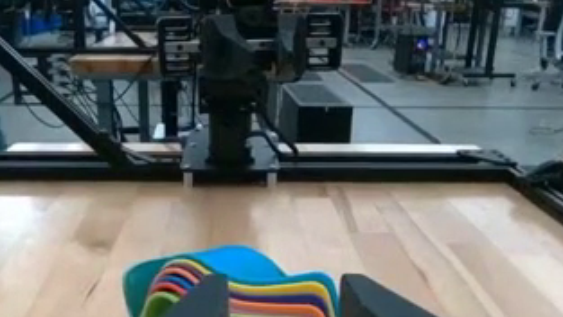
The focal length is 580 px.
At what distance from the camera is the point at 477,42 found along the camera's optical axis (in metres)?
5.995

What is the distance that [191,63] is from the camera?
0.573m

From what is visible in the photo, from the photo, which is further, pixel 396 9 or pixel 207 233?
pixel 396 9

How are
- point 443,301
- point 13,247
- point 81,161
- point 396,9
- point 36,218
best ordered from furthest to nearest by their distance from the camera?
point 396,9 → point 81,161 → point 36,218 → point 13,247 → point 443,301

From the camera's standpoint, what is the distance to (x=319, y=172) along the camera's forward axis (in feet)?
2.518

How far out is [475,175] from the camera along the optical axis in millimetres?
783

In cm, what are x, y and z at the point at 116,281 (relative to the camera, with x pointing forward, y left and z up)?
(48.6, 14.4, -10.7)

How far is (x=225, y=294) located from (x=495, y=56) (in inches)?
262.95

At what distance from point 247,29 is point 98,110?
1.576 metres

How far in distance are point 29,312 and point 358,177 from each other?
460 mm

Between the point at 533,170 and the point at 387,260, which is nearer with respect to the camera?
the point at 387,260

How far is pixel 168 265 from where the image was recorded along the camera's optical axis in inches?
13.92

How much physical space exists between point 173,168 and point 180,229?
0.538ft

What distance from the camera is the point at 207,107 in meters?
0.741

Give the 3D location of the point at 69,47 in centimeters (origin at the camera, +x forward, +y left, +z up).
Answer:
(202.1, 75.1, 38.8)

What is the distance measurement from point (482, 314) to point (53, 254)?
38.4cm

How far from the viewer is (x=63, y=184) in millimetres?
720

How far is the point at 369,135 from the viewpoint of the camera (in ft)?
13.567

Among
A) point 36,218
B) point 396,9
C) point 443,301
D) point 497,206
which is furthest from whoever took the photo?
point 396,9

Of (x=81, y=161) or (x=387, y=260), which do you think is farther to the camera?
(x=81, y=161)

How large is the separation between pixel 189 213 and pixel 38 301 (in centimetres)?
22.1

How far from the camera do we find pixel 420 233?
0.615 metres

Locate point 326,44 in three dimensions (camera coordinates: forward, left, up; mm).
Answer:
(619, -44, 117)
